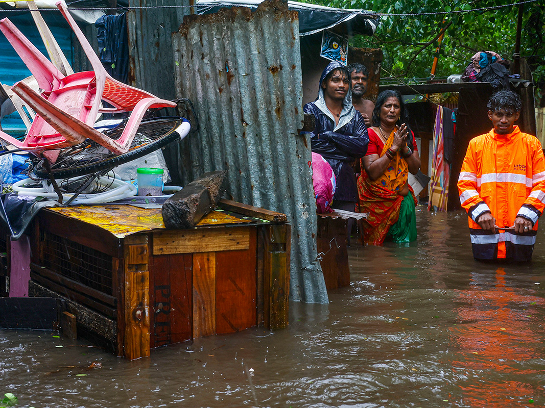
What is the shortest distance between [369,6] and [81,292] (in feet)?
29.6

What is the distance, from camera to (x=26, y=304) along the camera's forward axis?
3432mm

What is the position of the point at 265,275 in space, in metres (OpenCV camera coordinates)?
(-0.04, 0.44, 3.32)

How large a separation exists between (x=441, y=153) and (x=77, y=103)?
8414 millimetres

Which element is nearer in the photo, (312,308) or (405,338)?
(405,338)

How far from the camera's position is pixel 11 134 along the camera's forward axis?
7.31m

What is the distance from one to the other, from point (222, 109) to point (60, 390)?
2.36 metres

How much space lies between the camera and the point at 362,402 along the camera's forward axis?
2342 mm

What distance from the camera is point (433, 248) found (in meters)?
6.36

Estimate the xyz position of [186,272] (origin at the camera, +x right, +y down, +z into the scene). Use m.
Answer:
(-0.49, 0.39, 3.06)

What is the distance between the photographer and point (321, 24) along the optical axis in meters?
6.95

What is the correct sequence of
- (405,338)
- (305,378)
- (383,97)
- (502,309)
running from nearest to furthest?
(305,378), (405,338), (502,309), (383,97)

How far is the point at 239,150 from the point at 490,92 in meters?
7.65

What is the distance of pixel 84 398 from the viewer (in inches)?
94.8

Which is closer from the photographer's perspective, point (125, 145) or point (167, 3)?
point (125, 145)

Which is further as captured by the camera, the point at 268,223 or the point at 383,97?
the point at 383,97

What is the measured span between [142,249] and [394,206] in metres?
4.31

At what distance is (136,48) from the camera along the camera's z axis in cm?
516

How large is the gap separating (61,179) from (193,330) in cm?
155

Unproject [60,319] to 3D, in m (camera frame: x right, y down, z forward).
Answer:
(-1.34, 0.73, 3.39)

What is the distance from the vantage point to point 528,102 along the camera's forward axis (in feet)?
34.2

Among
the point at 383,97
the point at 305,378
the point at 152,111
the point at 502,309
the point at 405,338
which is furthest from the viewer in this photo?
the point at 383,97

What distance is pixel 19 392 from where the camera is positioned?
2.47 meters
